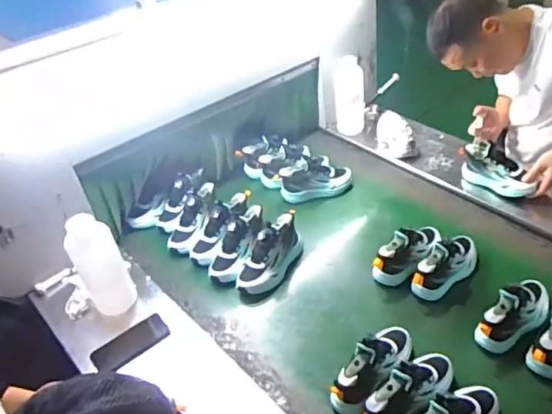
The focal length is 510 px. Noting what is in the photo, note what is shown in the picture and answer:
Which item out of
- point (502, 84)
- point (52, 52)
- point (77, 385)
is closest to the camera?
point (77, 385)

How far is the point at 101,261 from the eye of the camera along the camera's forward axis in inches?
45.49

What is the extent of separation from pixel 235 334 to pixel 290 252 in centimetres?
24.6

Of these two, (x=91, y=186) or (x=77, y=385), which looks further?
(x=91, y=186)

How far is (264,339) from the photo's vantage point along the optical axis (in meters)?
1.162

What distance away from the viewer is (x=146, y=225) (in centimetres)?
145.5

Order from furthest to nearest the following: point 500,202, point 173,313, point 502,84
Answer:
point 502,84, point 500,202, point 173,313

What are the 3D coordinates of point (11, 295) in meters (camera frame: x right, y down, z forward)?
(-0.648, 0.217, 1.324)

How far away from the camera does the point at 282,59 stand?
5.022ft

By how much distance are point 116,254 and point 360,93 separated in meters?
0.906

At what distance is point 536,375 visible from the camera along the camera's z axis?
0.968 metres

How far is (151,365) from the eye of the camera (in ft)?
3.688

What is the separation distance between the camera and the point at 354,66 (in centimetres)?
160.2

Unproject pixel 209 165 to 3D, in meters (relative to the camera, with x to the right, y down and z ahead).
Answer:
(-0.193, -0.124, 1.524)

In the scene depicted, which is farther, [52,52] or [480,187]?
[480,187]

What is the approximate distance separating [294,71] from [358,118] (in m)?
0.278

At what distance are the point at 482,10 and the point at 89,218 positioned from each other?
1.124 metres

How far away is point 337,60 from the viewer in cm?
161.1

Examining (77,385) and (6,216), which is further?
(6,216)

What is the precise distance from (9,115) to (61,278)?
45.6cm

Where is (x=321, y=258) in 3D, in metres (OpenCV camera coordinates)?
(0.129, 0.146, 1.421)

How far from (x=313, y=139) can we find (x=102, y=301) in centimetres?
84.5

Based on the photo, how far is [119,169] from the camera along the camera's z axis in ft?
4.439
